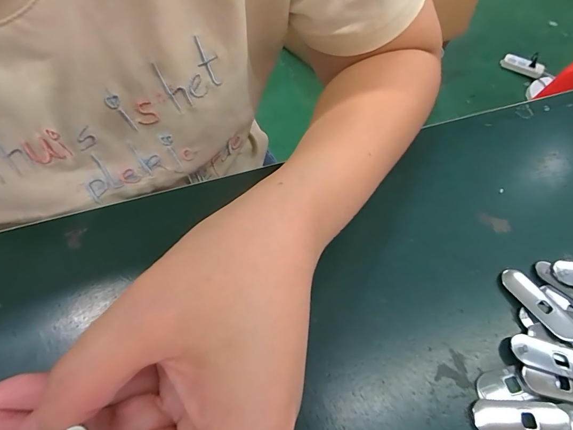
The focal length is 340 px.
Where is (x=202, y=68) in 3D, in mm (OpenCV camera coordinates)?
(-51, -89, 205)

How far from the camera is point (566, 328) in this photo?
0.20m

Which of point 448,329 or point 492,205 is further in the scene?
point 492,205

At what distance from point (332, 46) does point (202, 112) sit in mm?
102

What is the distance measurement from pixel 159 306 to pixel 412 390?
15.9cm

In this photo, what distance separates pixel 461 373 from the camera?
0.19m

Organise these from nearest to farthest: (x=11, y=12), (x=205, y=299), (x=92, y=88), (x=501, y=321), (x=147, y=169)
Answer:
(x=205, y=299) < (x=11, y=12) < (x=92, y=88) < (x=501, y=321) < (x=147, y=169)

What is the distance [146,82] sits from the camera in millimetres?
197

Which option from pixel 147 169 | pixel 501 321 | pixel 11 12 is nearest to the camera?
pixel 11 12

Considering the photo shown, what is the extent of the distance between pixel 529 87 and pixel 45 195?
1662 millimetres

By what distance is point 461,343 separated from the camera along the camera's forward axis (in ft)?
0.67

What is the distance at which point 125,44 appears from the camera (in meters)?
0.18

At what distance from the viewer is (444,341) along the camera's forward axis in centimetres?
20.4

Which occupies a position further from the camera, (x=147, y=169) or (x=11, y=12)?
(x=147, y=169)

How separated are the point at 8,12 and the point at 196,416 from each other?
0.555 ft

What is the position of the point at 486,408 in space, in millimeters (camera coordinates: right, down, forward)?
(110, 106, 183)

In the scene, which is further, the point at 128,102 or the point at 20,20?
the point at 128,102

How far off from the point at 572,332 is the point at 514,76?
152.2 centimetres

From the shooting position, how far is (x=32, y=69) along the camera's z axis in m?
0.16

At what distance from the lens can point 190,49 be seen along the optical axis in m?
0.20

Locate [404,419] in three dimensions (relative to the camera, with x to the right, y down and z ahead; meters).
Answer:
(0.064, 0.111, 0.182)

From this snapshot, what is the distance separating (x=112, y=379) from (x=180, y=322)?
2.5 cm

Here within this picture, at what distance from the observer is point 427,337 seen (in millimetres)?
205
